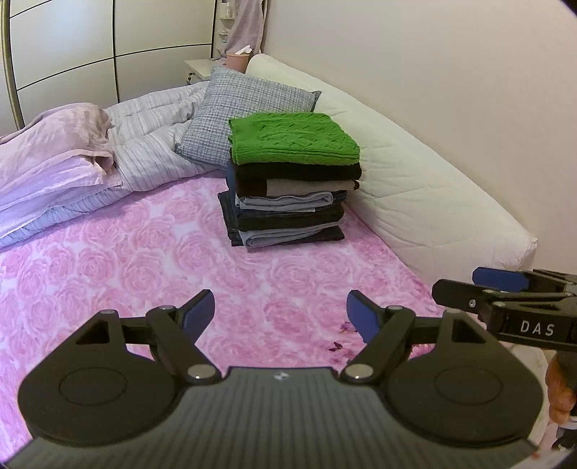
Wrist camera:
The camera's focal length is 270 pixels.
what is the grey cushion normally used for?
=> it's for resting or leaning on comfortably.
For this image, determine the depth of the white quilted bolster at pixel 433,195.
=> 61.9 cm
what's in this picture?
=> a bed with a pink patterned cover, a stack of folded clothes, some bedding and a cushion, with a black gripper in the foreground.
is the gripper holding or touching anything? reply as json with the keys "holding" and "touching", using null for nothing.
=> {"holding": null, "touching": null}
